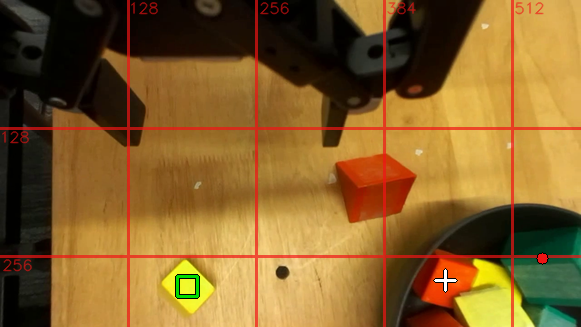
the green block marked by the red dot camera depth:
7.7in
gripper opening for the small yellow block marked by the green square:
1.1in
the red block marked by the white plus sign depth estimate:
8.5in
